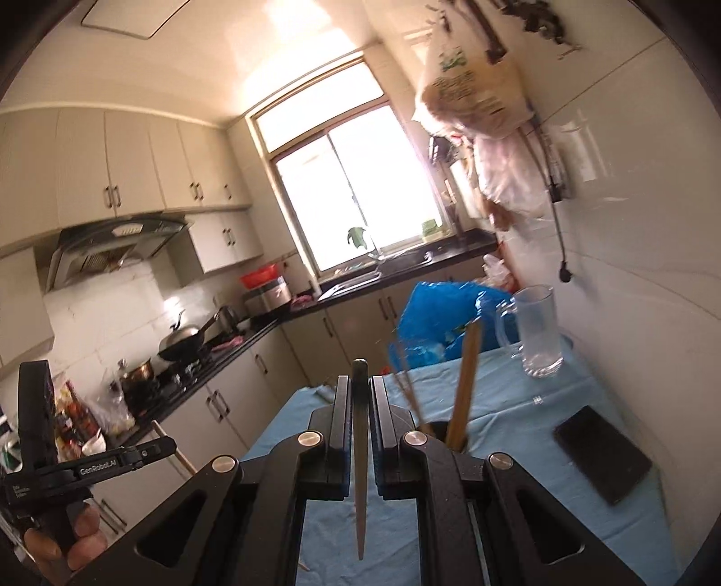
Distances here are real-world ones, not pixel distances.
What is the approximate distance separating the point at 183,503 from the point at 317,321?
1.703 meters

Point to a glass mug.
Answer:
(539,334)

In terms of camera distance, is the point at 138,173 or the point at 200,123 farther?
the point at 200,123

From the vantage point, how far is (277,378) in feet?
5.363

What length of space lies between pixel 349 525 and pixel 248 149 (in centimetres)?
260.1

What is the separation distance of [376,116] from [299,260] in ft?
4.434

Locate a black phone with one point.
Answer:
[602,453]

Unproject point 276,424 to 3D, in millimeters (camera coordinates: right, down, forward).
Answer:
(-196, 278, 625)

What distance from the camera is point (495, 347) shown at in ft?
2.049

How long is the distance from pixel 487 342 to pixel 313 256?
190.7cm

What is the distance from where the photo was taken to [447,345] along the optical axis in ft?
2.818

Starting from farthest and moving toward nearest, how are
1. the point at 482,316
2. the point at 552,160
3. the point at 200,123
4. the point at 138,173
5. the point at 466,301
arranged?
the point at 200,123 → the point at 138,173 → the point at 466,301 → the point at 482,316 → the point at 552,160

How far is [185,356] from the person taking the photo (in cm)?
128.7

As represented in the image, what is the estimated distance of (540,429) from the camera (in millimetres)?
311

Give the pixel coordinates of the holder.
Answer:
[444, 435]

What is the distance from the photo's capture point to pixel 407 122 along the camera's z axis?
5.493 ft

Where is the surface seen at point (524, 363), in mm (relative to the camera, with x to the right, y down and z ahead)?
(325, 100, 454)

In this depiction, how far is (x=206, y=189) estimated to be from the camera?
164.8 centimetres

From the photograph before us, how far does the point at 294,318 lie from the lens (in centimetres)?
177.7

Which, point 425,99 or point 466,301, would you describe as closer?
point 425,99
